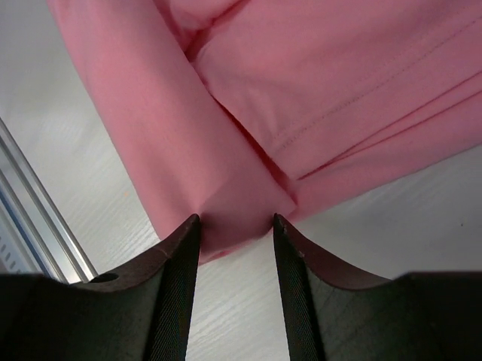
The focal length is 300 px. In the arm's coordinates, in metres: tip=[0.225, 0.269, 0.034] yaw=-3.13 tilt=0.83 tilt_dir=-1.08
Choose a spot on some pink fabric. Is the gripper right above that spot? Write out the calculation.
Pink fabric: pixel (246, 110)
Going straight down, the gripper lands at: (235, 222)
Gap right in the picture ≈ 0.000 m
Gap up in the picture ≈ 0.056 m
Picture right, in the arm's axes = (cos(yaw), sin(yaw)) = (cos(-3.13), sin(-3.13)) = (-1.000, -0.012)
Picture up, in the arm's axes = (-sin(yaw), cos(yaw)) = (0.012, -1.000)
Move = gap right · picture right + gap up · picture up = 0.000 · (-1.000, -0.012) + 0.056 · (0.012, -1.000) = (0.001, -0.056) m
New position = tip + move = (0.225, 0.269) + (0.001, -0.056) = (0.226, 0.213) m
Distance to move = √(0.001² + (-0.056)²) = 0.056 m
Lined up (within 0.02 m)? 0.056 ≥ 0.02, so no
